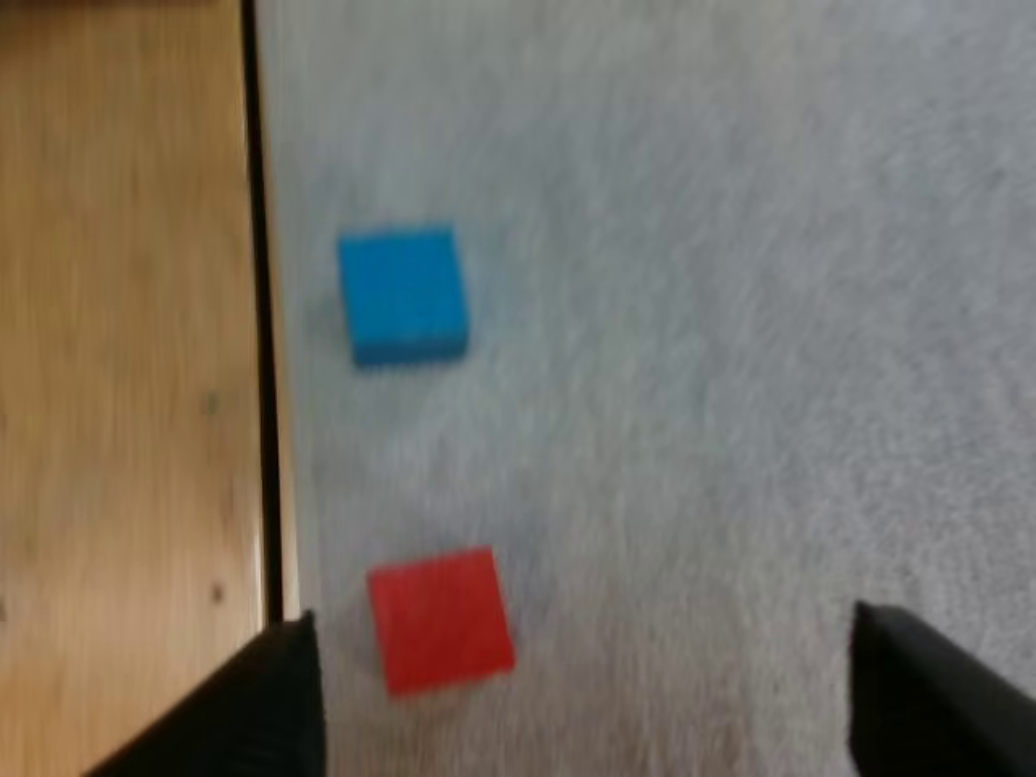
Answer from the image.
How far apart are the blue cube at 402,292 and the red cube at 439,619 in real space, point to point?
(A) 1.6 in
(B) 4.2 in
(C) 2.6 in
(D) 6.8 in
(B) 4.2 in

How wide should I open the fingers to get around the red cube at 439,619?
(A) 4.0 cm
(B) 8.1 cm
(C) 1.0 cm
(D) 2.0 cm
(A) 4.0 cm

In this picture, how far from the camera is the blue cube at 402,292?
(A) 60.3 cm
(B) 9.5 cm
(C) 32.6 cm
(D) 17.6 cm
(C) 32.6 cm

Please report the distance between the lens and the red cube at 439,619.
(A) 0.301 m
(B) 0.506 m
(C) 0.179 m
(A) 0.301 m

